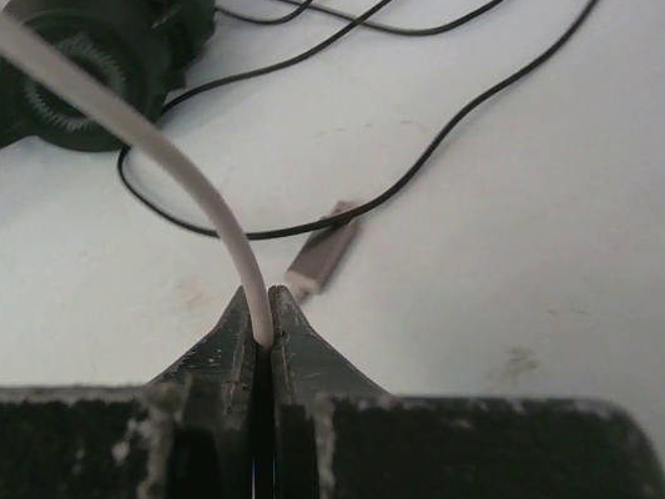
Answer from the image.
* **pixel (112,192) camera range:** 0.31 m
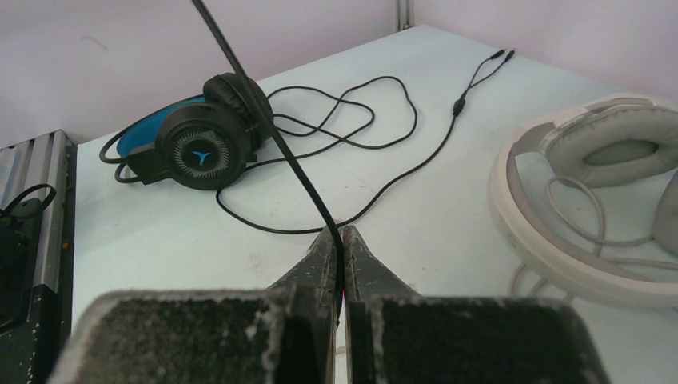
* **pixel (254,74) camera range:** 0.70 m
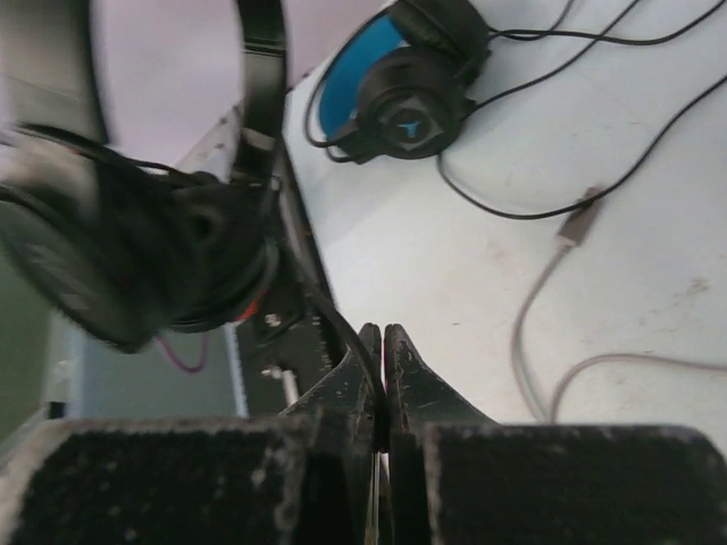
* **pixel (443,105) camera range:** 0.41 m
